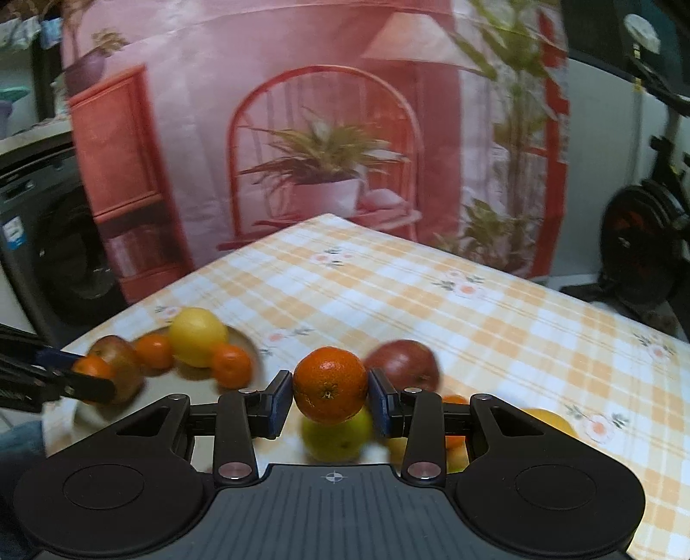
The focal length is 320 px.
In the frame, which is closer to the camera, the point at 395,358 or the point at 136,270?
the point at 395,358

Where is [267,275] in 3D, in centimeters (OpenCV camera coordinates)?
(-8.8, -3.4, 44.3)

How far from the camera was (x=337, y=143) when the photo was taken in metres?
0.59

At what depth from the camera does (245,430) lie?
0.07 metres

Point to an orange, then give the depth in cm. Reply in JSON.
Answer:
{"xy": [330, 384], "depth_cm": 13.0}

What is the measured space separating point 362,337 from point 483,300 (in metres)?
0.15

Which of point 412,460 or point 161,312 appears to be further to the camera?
point 161,312

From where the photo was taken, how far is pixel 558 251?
1117mm

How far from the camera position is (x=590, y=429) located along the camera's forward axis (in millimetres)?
179

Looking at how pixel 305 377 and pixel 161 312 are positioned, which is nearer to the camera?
pixel 305 377

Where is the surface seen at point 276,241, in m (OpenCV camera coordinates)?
(-0.094, -0.103, 0.547)

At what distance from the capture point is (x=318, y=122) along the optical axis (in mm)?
566

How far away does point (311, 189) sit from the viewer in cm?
64.0

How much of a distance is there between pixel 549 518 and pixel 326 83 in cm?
67.1

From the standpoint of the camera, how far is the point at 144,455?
55 mm

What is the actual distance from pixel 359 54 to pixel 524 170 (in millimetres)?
505

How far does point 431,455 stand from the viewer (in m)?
0.06

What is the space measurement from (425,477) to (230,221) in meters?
0.67
